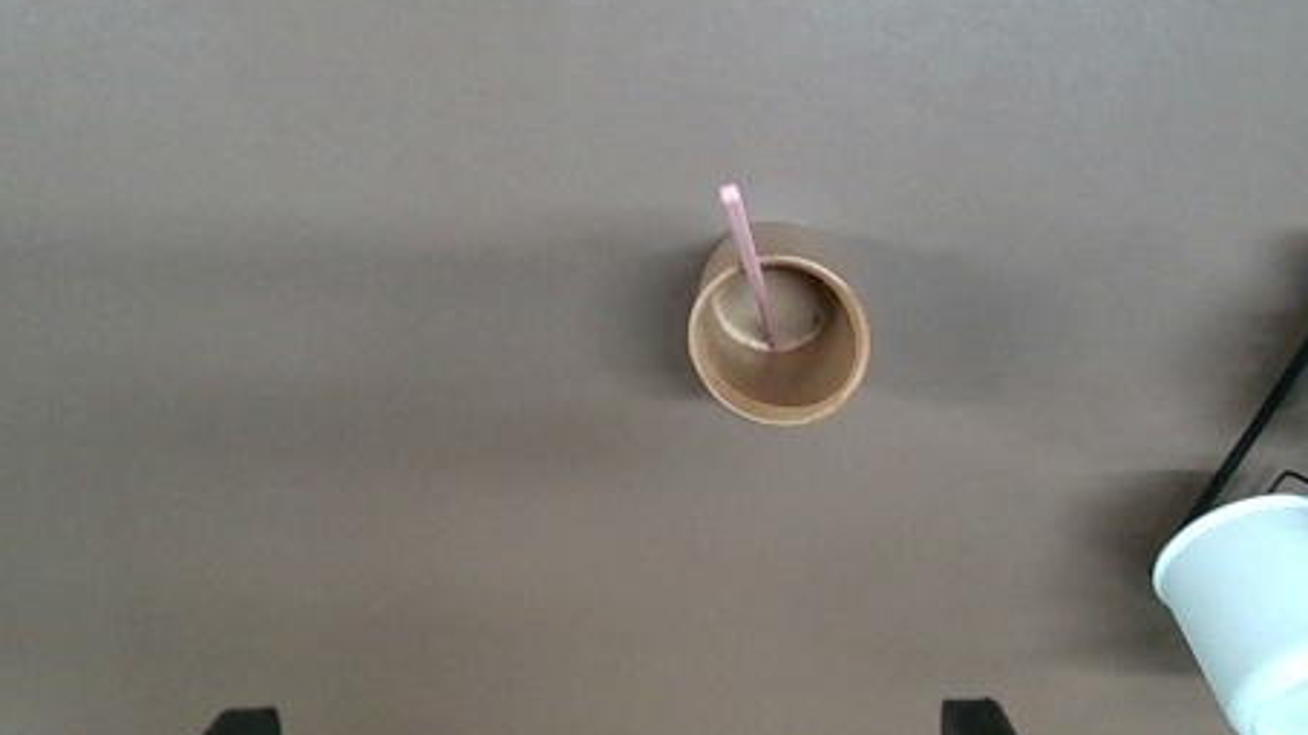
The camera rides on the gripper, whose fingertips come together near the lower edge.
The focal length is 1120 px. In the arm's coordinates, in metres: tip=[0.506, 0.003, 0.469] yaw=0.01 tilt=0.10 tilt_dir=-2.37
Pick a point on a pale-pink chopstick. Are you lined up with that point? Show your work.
Pale-pink chopstick: at (747, 243)
Where the gripper would land: (721, 288)
Gap right in the image: about 0.012 m
Gap up in the image: about 0.022 m
Image right, in the arm's axes = (cos(yaw), sin(yaw)) = (cos(0.01), sin(0.01)) = (1.000, 0.010)
Image up, in the arm's axes = (-sin(yaw), cos(yaw)) = (-0.010, 1.000)
Move = gap right * image right + gap up * image up = 0.012 * (1.000, 0.010) + 0.022 * (-0.010, 1.000) = (0.012, 0.022) m
Target = tip + move = (0.506, 0.003) + (0.012, 0.022) = (0.518, 0.025) m
Length of the move = sqrt(0.012^2 + 0.022^2) = 0.025 m
Lined up (within 0.02 m)? 0.025 >= 0.02, so no
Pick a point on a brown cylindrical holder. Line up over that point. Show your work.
Brown cylindrical holder: at (796, 381)
Where the gripper would land: (721, 288)
Gap right in the image: about 0.036 m
Gap up in the image: about -0.050 m
Image right, in the arm's axes = (cos(yaw), sin(yaw)) = (cos(0.01), sin(0.01)) = (1.000, 0.010)
Image up, in the arm's axes = (-sin(yaw), cos(yaw)) = (-0.010, 1.000)
Move = gap right * image right + gap up * image up = 0.036 * (1.000, 0.010) + (-0.050) * (-0.010, 1.000) = (0.036, -0.050) m
Target = tip + move = (0.506, 0.003) + (0.036, -0.050) = (0.542, -0.047) m
Length of the move = sqrt(0.036^2 + (-0.050)^2) = 0.062 m
Lined up already (within 0.02 m)? 0.062 >= 0.02, so no
